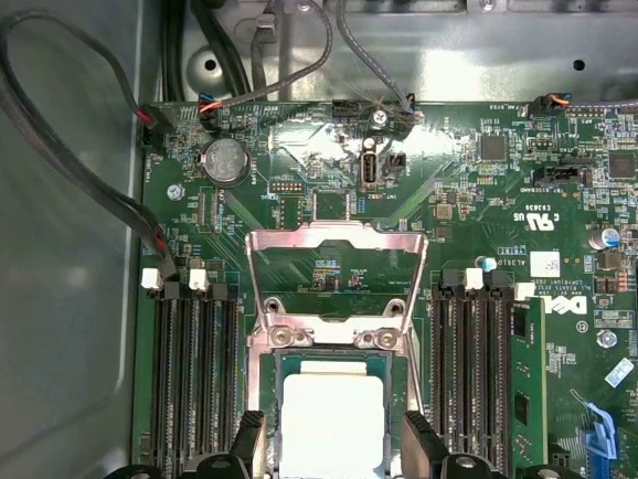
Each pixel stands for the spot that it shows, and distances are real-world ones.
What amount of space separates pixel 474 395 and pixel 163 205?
164 millimetres

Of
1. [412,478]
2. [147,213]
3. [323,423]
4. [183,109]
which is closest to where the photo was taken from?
[412,478]

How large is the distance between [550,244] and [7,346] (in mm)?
209

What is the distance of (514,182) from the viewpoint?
0.654 ft

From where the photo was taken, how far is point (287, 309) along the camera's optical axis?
0.648ft

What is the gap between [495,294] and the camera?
7.14 inches

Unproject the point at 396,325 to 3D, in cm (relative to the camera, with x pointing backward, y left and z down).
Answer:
(-19.1, -3.4, 3.7)

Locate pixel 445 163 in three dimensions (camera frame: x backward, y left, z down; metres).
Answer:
(-0.201, -0.058, -0.035)

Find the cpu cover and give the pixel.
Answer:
[336, 236]

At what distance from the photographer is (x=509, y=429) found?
0.609 ft

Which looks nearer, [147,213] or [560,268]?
[147,213]

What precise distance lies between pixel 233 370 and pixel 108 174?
0.099m

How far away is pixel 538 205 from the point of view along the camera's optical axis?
0.198 m

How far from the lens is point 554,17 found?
0.220 m

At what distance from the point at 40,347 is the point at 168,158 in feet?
0.332

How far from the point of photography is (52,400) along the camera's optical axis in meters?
0.144

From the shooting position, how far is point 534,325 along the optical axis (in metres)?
0.167

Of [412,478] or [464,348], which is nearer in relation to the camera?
[412,478]
